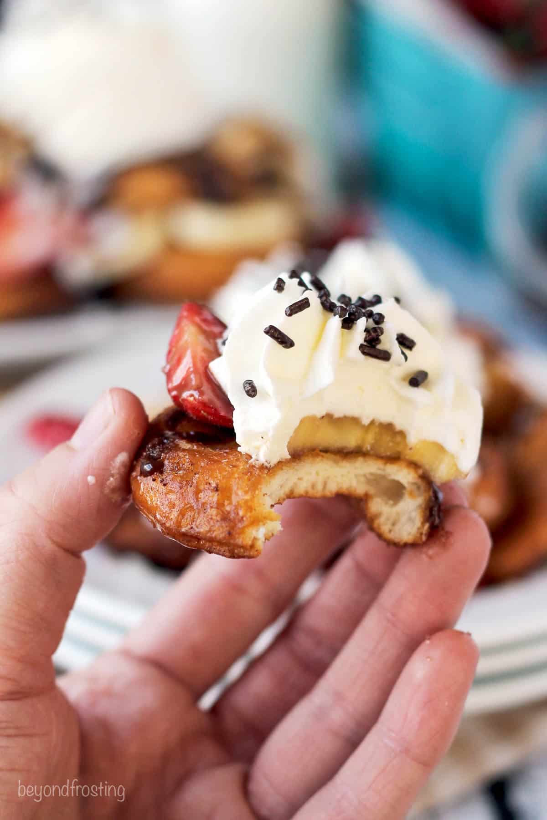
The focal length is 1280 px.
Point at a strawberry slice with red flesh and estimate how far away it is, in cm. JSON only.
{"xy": [196, 366], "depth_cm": 25.3}
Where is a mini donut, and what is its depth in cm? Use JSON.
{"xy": [249, 491], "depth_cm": 24.2}
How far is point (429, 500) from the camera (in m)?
0.26
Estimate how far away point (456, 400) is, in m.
0.26
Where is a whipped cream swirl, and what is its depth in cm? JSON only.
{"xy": [340, 374], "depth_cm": 24.9}
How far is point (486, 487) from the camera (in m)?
0.35
